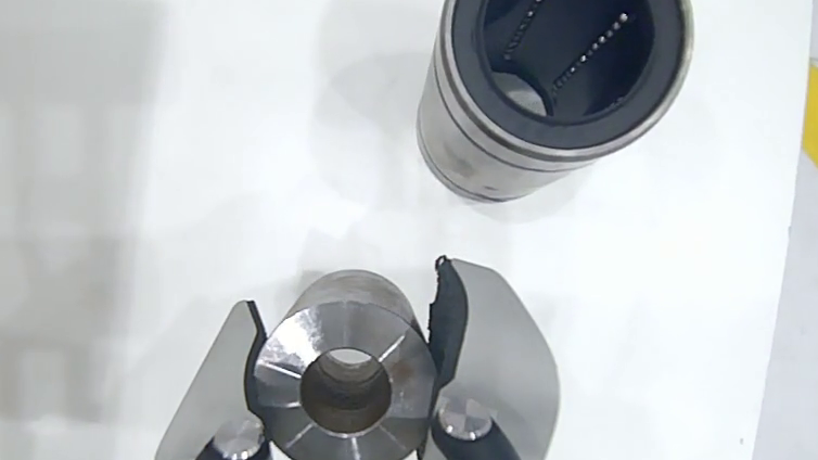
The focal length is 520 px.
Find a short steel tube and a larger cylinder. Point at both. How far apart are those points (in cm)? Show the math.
Short steel tube: pixel (283, 363), depth: about 10.0 cm
Larger cylinder: pixel (469, 124), depth: about 10.8 cm
Difference across the image: about 6.2 cm
Depth difference = 10.8 - 10.0 = 0.8 cm
Total distance = sqrt(difference across the image^2 + depth difference^2) = sqrt(6.2^2 + 0.8^2) = 6.3 cm
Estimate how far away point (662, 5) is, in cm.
10.0
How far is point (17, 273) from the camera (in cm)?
18.4
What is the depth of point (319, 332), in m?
0.10
